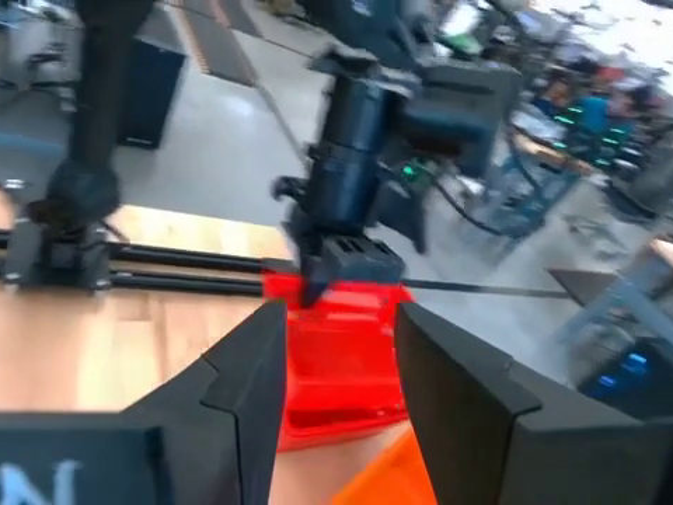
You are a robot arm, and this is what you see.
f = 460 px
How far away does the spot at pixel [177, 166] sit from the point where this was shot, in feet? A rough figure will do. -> 8 ft
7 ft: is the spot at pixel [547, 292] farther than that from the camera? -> yes
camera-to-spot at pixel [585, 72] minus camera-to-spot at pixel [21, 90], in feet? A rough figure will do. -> 7 ft
